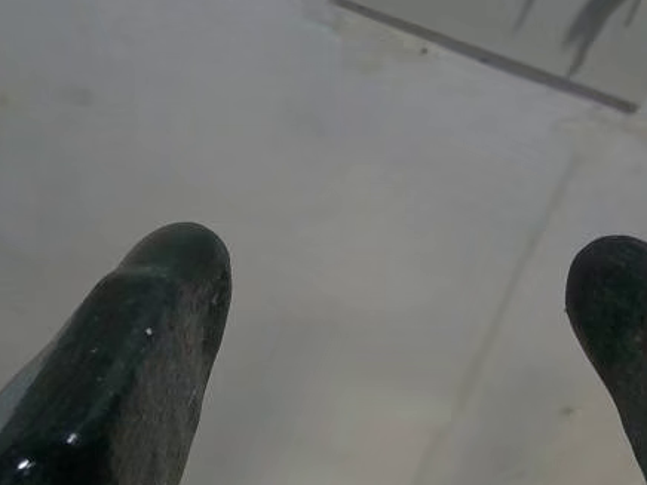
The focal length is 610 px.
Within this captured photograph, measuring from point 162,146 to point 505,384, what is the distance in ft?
1.512

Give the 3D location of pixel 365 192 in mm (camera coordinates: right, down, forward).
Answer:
(42, -49, 584)

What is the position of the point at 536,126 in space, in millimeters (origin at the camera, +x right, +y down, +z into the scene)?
(196, -106, 533)

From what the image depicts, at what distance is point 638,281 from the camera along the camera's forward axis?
0.083m

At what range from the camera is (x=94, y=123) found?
57.5cm

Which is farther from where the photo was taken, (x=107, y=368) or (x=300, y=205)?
(x=300, y=205)

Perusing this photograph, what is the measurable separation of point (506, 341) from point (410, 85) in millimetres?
312

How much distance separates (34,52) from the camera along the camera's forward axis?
545 millimetres

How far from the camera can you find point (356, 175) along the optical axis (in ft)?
1.891

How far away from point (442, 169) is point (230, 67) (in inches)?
8.56

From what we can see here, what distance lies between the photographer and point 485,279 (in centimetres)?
62.3

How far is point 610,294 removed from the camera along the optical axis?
8.9 centimetres

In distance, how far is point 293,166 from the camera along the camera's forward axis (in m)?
0.579

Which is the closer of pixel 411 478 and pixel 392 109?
pixel 392 109

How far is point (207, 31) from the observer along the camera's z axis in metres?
0.521

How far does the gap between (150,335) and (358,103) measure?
492 mm

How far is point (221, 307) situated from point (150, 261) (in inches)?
0.79

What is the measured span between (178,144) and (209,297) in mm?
510

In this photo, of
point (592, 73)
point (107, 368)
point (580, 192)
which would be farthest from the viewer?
point (580, 192)

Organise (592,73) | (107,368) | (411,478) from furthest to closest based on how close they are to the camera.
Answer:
1. (411,478)
2. (592,73)
3. (107,368)

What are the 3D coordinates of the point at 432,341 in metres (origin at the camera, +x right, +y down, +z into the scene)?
(0.123, 0.110, 0.669)

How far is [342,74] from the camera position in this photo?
20.79 inches
